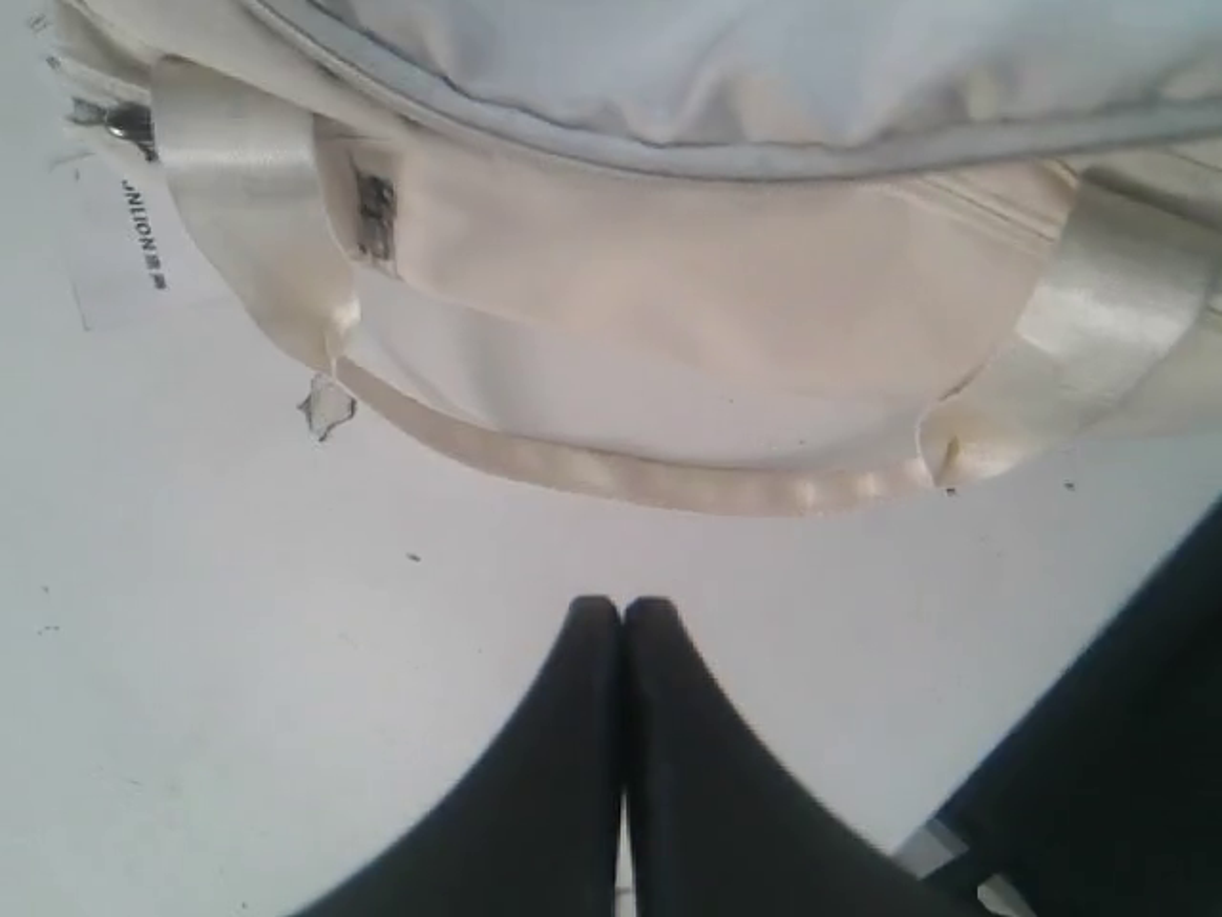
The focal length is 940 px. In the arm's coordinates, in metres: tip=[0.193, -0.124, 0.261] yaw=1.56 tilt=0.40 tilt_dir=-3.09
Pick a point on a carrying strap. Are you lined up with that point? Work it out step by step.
Carrying strap: pixel (631, 476)
Spot straight below the gripper: (628, 523)
Error right in the image ≈ 0.001 m
Error up in the image ≈ 0.018 m
Image right, in the arm's axes = (cos(yaw), sin(yaw)) = (cos(1.56), sin(1.56)) = (0.011, 1.000)
Image up, in the arm's axes = (-sin(yaw), cos(yaw)) = (-1.000, 0.011)
Move = error right * image right + error up * image up = 0.001 * (0.011, 1.000) + 0.018 * (-1.000, 0.011) = (-0.018, 0.001) m
Target = tip + move = (0.193, -0.124) + (-0.018, 0.001) = (0.175, -0.123) m
Distance to move = sqrt((-0.018)^2 + 0.001^2) = 0.018 m
Lined up (within 0.02 m)? 0.018 < 0.02, so yes
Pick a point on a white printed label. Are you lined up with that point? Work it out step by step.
White printed label: pixel (132, 241)
Spot straight below the gripper: (628, 523)
Error right in the image ≈ -0.199 m
Error up in the image ≈ 0.111 m
Image right, in the arm's axes = (cos(yaw), sin(yaw)) = (cos(1.56), sin(1.56)) = (0.011, 1.000)
Image up, in the arm's axes = (-sin(yaw), cos(yaw)) = (-1.000, 0.011)
Move = error right * image right + error up * image up = -0.199 * (0.011, 1.000) + 0.111 * (-1.000, 0.011) = (-0.113, -0.198) m
Target = tip + move = (0.193, -0.124) + (-0.113, -0.198) = (0.080, -0.322) m
Distance to move = sqrt((-0.113)^2 + (-0.198)^2) = 0.228 m
Lined up (within 0.02 m)? 0.228 >= 0.02, so no
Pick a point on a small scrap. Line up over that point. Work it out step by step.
Small scrap: pixel (327, 407)
Spot straight below the gripper: (628, 523)
Error right in the image ≈ -0.119 m
Error up in the image ≈ 0.045 m
Image right, in the arm's axes = (cos(yaw), sin(yaw)) = (cos(1.56), sin(1.56)) = (0.011, 1.000)
Image up, in the arm's axes = (-sin(yaw), cos(yaw)) = (-1.000, 0.011)
Move = error right * image right + error up * image up = -0.119 * (0.011, 1.000) + 0.045 * (-1.000, 0.011) = (-0.046, -0.119) m
Target = tip + move = (0.193, -0.124) + (-0.046, -0.119) = (0.147, -0.243) m
Distance to move = sqrt((-0.046)^2 + (-0.119)^2) = 0.128 m
Lined up before moving (within 0.02 m)? 0.128 >= 0.02, so no
